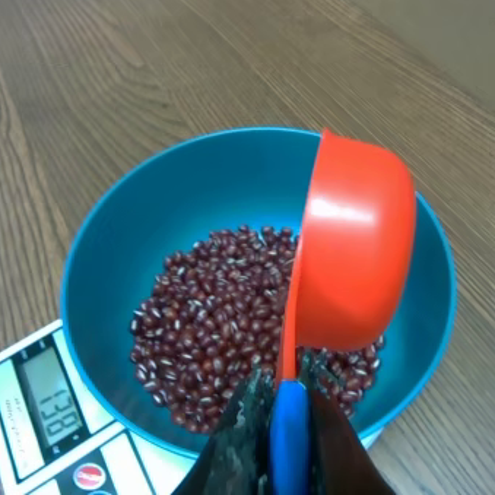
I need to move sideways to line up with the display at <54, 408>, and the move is 5 inches to the left.
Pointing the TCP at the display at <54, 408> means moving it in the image down.
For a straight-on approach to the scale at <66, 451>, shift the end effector 5 inches to the left and 5 inches down.
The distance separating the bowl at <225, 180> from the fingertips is 8 inches.
